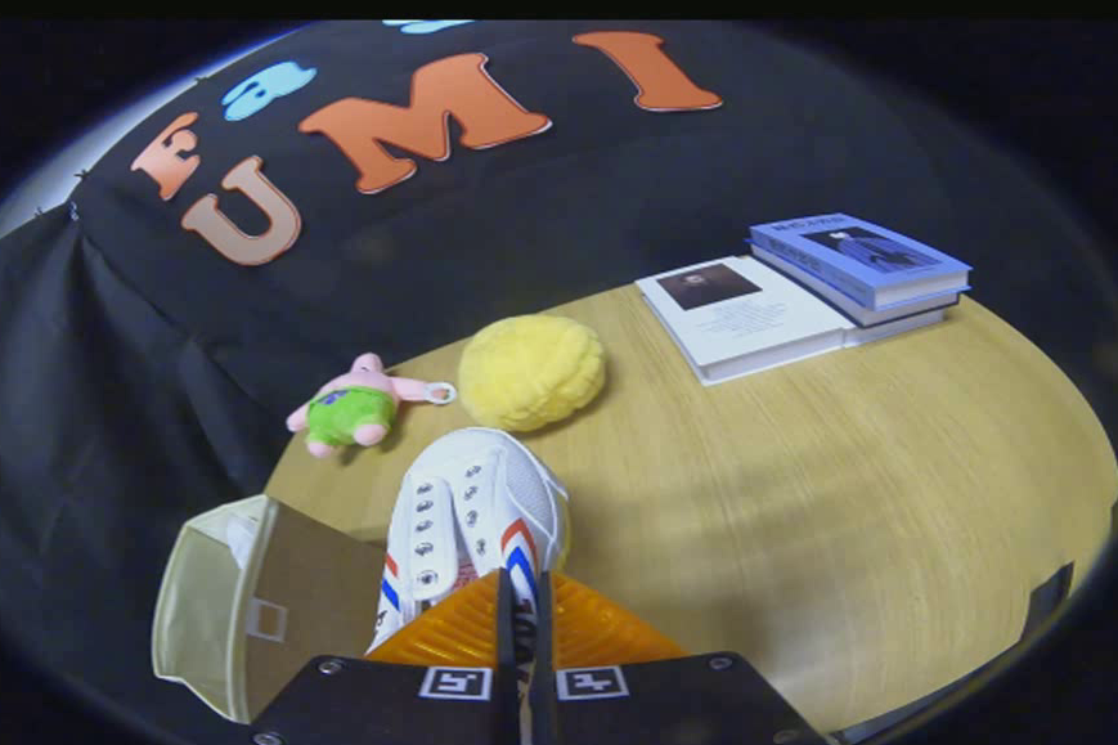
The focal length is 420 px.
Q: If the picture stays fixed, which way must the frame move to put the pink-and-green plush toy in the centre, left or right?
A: left
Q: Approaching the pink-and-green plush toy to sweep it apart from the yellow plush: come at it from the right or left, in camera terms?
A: right
